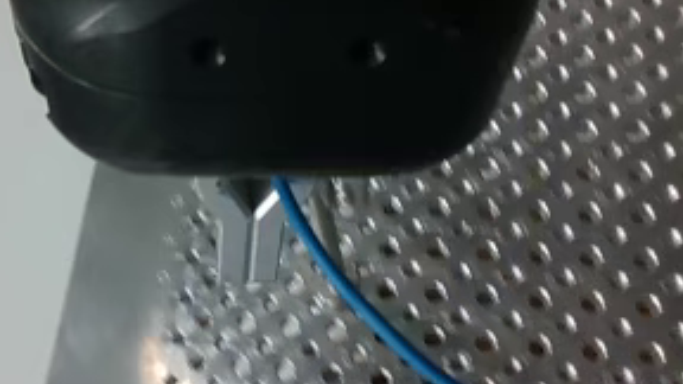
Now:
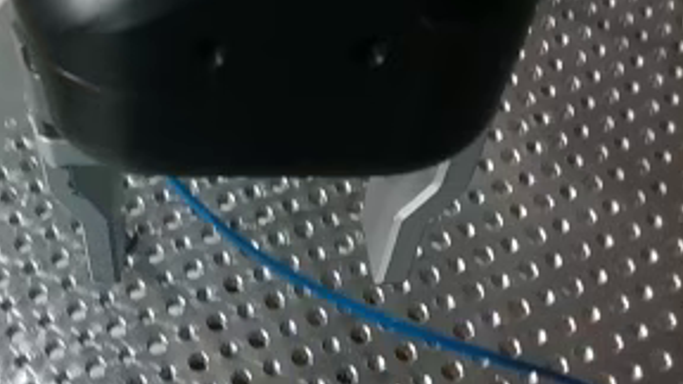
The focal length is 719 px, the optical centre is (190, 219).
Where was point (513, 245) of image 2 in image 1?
out of view
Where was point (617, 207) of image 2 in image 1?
out of view
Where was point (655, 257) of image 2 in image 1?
out of view
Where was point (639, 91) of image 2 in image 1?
out of view
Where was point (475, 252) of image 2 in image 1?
out of view
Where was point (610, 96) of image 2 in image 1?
out of view
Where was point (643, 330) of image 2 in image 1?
out of view
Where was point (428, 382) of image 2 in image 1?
out of view
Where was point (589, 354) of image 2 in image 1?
out of view
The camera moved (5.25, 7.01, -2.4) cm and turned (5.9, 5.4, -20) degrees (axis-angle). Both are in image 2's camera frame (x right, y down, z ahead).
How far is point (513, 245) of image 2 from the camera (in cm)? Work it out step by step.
In image 1: out of view, so can't triangulate
Depth: about 33.9 cm
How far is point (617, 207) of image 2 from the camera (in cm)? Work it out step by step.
In image 1: out of view, so can't triangulate
Depth: about 34.5 cm
